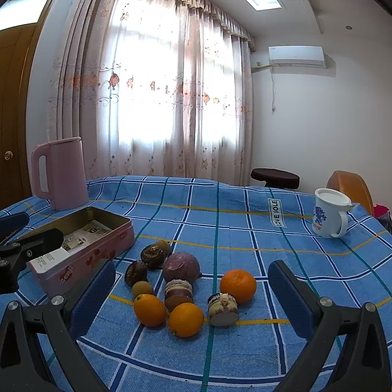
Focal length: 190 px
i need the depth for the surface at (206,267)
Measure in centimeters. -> 27.4 centimeters.
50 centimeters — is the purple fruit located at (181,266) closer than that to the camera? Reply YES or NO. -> YES.
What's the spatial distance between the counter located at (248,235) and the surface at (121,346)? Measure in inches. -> 12.2 inches.
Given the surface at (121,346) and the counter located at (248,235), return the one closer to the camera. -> The surface at (121,346).
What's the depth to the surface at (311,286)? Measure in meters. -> 0.214 meters.
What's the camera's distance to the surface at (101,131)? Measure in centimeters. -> 103.9 centimeters.
